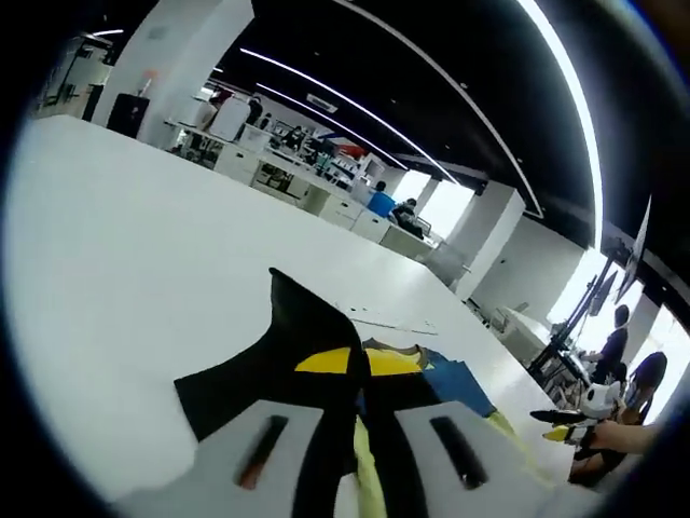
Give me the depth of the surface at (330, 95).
approx. 453 centimetres

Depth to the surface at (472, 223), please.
approx. 412 centimetres

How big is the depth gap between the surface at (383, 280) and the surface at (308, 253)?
approx. 11 centimetres

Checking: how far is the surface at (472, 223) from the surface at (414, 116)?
approx. 241 centimetres

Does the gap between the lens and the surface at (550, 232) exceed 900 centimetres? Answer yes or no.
no

